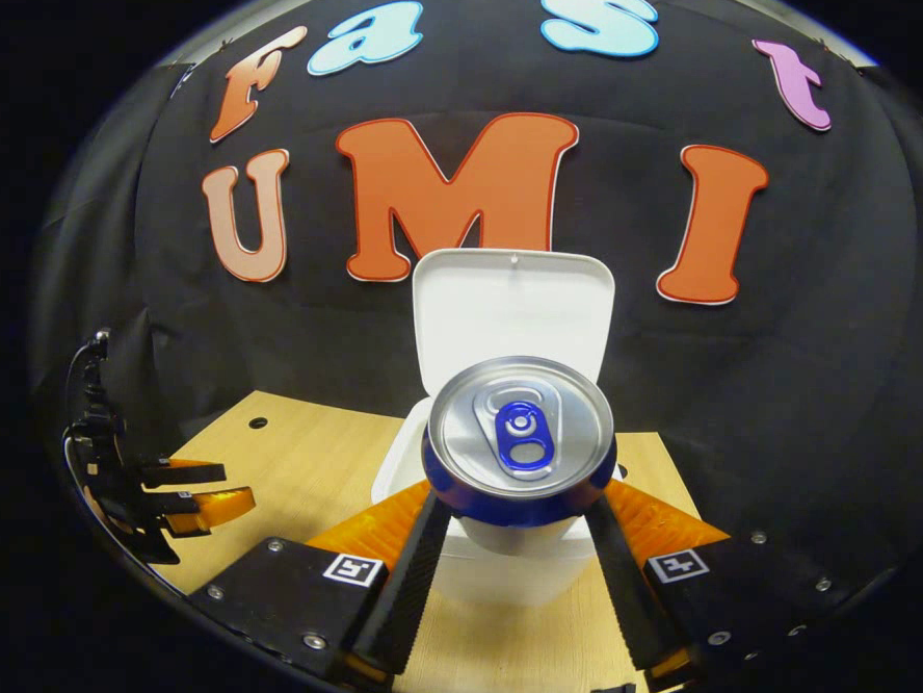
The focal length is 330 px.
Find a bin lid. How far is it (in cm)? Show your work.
Location: (510, 303)
Edges: (415, 324), (611, 309)
Apparent span = √((611 − 415)² + (324 − 309)²) = 197 px
Physical span ≈ 18.5 cm
Depth = focal length × physical span ÷ apparent span = 330 × 18.5 ÷ 197 = 31.0 cm
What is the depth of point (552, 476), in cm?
8.4
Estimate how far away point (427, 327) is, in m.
0.31
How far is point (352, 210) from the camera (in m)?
0.43
